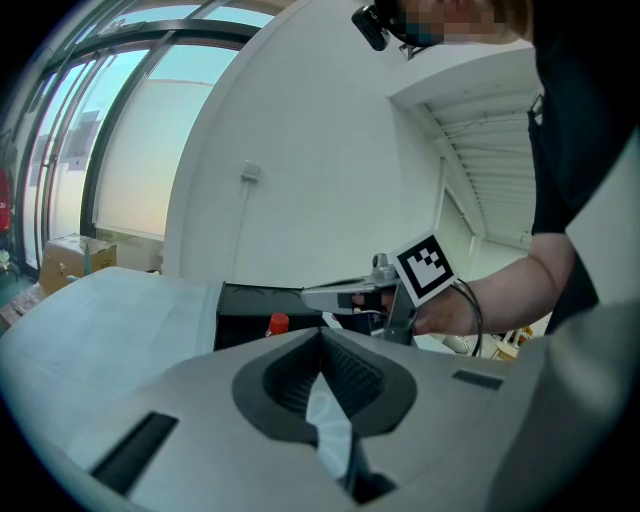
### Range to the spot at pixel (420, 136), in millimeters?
It's 1154 millimeters away.

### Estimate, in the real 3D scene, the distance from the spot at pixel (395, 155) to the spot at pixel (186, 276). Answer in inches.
Roughly 66 inches.

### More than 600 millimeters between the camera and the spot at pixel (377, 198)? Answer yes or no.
Yes.

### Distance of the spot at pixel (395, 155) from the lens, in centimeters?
I'd estimate 105 centimeters.

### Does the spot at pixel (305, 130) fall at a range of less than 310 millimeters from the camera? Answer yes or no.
No.

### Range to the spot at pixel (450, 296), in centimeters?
Estimated at 15 centimeters.

